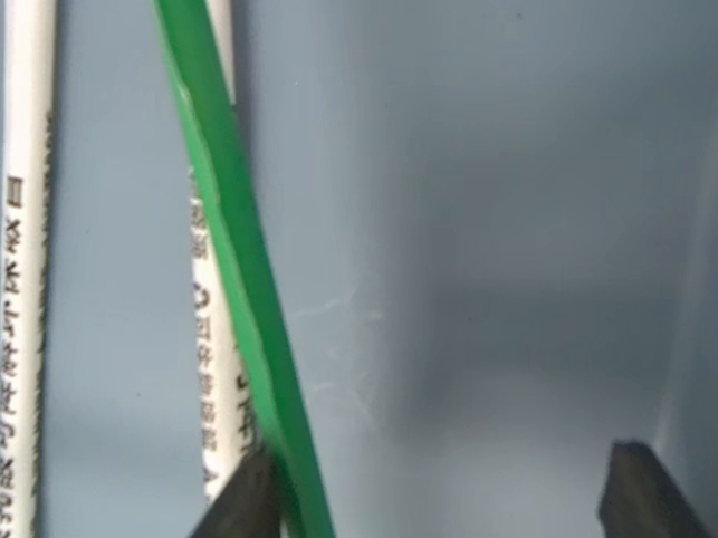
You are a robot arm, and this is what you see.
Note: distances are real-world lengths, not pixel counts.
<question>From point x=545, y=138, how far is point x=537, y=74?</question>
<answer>0.9 centimetres</answer>
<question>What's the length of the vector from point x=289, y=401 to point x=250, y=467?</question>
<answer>0.8 centimetres</answer>
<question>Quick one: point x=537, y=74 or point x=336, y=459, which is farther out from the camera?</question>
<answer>point x=336, y=459</answer>
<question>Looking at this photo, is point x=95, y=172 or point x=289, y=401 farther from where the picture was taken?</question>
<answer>point x=95, y=172</answer>
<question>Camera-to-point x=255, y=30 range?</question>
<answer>11.3 centimetres</answer>
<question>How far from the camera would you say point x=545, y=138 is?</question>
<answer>10.3 centimetres</answer>
